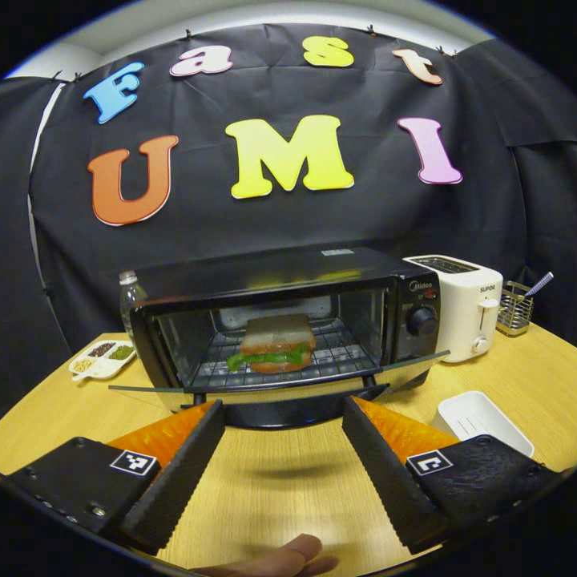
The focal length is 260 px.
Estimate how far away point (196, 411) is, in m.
0.127
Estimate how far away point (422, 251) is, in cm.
66.5
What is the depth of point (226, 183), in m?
0.610
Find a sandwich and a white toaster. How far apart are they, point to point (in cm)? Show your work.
Sandwich: pixel (278, 345), depth ≈ 31.6 cm
White toaster: pixel (470, 283), depth ≈ 28.0 cm
Gap in the image plane ≈ 27.2 cm
Depth gap = 31.6 - 28.0 = 3.6 cm
Straight-line distance = sqrt(gap in the image plane^2 + depth gap^2) = sqrt(27.2^2 + 3.6^2) = 27.4 cm
